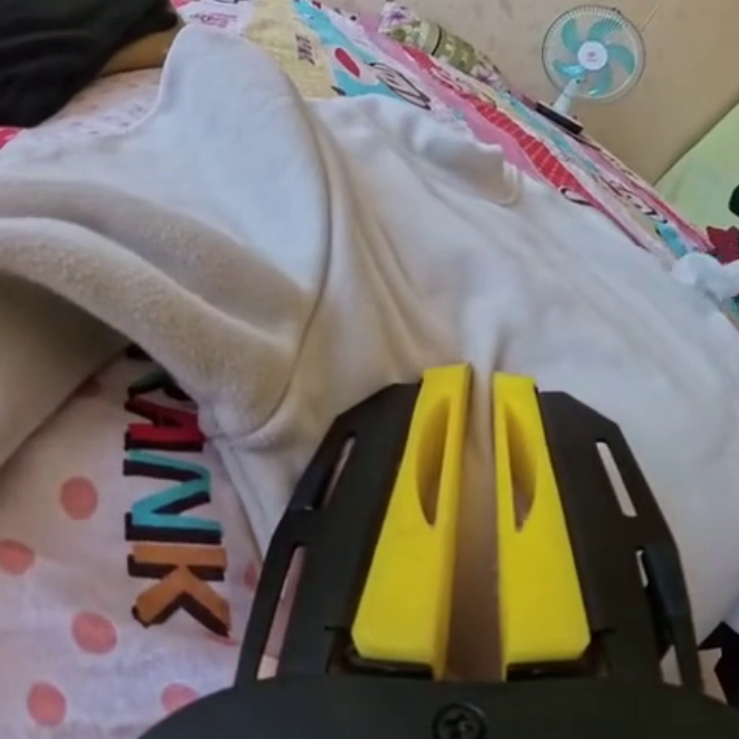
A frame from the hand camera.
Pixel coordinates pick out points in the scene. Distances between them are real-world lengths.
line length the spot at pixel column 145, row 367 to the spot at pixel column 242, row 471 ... 4.1 cm
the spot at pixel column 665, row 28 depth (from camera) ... 124.6 cm
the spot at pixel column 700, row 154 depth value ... 172.5 cm
